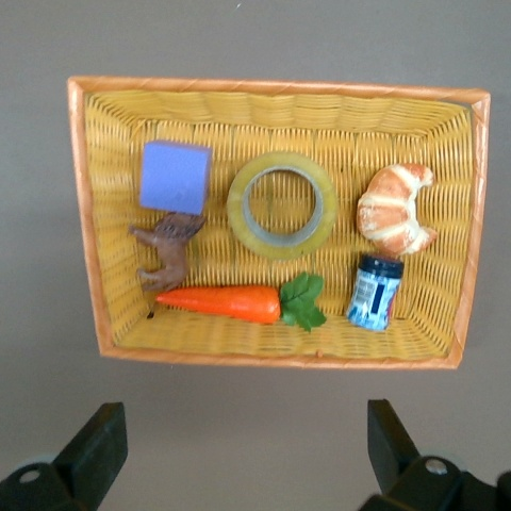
Quick one, camera's view: which side of the croissant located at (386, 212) is closer to the gripper, left or right? Format: JSON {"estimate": "left"}
To slide the tape horizontally in the image until it touches the croissant, which way does the tape move, left or right? Format: JSON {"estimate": "right"}
